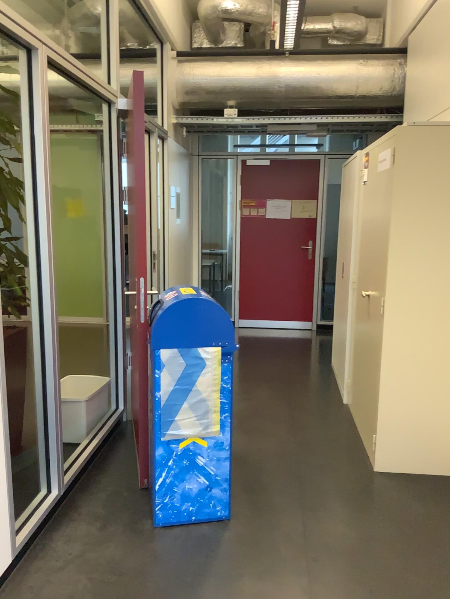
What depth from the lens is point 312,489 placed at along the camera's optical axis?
103 inches

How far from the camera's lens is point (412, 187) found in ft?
8.34

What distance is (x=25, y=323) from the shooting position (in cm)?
270

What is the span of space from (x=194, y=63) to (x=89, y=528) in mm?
4037

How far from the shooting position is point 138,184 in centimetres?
327

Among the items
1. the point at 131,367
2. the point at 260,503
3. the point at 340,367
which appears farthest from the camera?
the point at 340,367

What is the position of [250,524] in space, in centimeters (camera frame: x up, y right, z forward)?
(-108, 12, 232)

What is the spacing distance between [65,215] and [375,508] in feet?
7.86

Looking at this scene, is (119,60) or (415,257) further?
(119,60)

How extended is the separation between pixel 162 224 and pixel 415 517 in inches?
127

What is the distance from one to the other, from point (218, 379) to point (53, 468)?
3.04 feet

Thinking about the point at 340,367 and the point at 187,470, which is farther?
the point at 340,367

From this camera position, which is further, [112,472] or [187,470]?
[112,472]

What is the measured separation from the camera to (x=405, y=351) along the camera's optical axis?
2707 mm

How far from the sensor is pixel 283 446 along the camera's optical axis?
3.09 meters

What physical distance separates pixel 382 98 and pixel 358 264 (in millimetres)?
2165

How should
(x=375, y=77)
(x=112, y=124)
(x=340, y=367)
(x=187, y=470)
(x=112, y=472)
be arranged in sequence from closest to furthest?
(x=187, y=470), (x=112, y=472), (x=112, y=124), (x=340, y=367), (x=375, y=77)

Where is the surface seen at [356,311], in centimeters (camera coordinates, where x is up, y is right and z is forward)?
(-12, 89, 334)

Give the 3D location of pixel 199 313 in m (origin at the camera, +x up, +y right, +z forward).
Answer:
(-0.09, -0.11, 2.20)

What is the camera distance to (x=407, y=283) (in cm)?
263

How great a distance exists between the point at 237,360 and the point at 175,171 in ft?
6.34

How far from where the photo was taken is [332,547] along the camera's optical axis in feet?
7.13

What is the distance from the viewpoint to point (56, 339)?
2504mm
